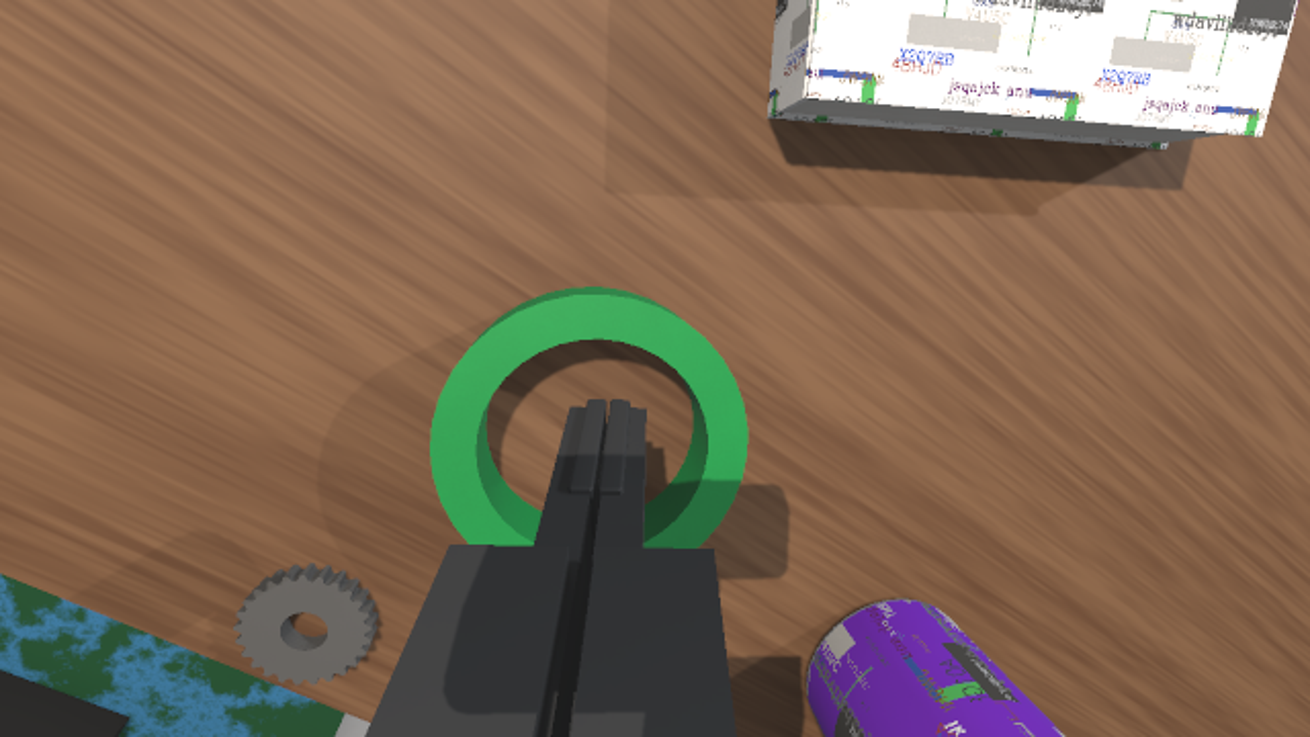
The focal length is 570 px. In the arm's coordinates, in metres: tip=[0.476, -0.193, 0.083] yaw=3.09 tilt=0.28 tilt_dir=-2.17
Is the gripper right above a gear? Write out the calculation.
Gear: at (295, 647)
Where the gripper would land: (596, 373)
Error right in the image ≈ -0.109 m
Error up in the image ≈ -0.099 m
Image right, in the arm's axes = (cos(yaw), sin(yaw)) = (cos(3.09), sin(3.09)) = (-0.999, 0.052)
Image up, in the arm's axes = (-sin(yaw), cos(yaw)) = (-0.052, -0.999)
Move = error right * image right + error up * image up = -0.109 * (-0.999, 0.052) + (-0.099) * (-0.052, -0.999) = (0.114, 0.093) m
New position = tip + move = (0.476, -0.193) + (0.114, 0.093) = (0.590, -0.100) m
Distance to move = sqrt(0.114^2 + 0.093^2) = 0.147 m
Lined up (within 0.02 m)? 0.147 >= 0.02, so no
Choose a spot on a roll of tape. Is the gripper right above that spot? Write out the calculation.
Roll of tape: at (563, 320)
Where the gripper would land: (596, 373)
Error right in the image ≈ -0.011 m
Error up in the image ≈ 0.022 m
Image right, in the arm's axes = (cos(yaw), sin(yaw)) = (cos(3.09), sin(3.09)) = (-0.999, 0.052)
Image up, in the arm's axes = (-sin(yaw), cos(yaw)) = (-0.052, -0.999)
Move = error right * image right + error up * image up = -0.011 * (-0.999, 0.052) + 0.022 * (-0.052, -0.999) = (0.010, -0.023) m
New position = tip + move = (0.476, -0.193) + (0.010, -0.023) = (0.486, -0.216) m
Distance to move = sqrt(0.010^2 + (-0.023)^2) = 0.025 m
Lined up (within 0.02 m)? 0.025 >= 0.02, so no
